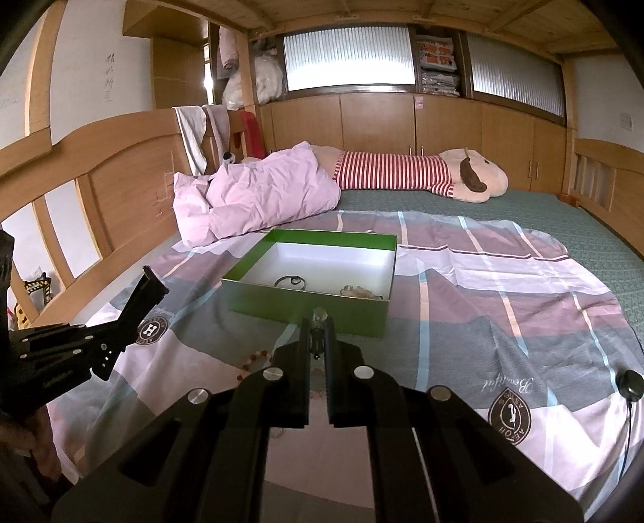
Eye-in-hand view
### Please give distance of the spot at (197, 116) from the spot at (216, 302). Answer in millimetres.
748

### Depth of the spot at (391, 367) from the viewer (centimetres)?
30.0

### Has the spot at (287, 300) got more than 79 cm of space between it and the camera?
no

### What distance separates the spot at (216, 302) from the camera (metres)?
0.455

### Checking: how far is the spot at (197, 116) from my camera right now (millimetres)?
744

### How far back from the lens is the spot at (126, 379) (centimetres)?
27.8

